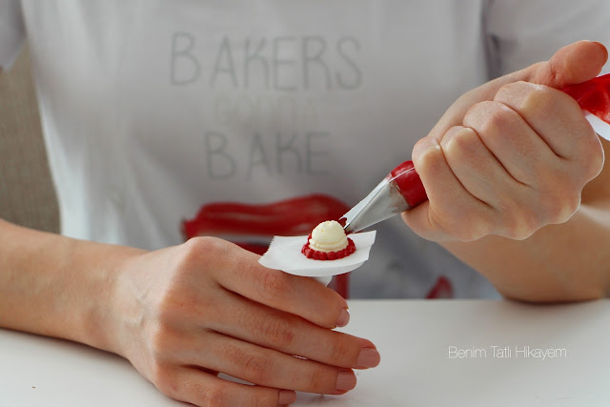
The camera is separated from the metal piping tip by 47.1 cm.
The scene depth at the red buttercream base is 46.0 cm.
From the lens, the white parchment square is about 45.0 cm away.
Of the surface at (568, 340) and the surface at (539, 196), the one nearer the lens is the surface at (539, 196).
The camera is separated from the surface at (586, 294) by 57.0 cm.
In camera coordinates, the surface at (449, 332) has a depth of 54.7 cm.
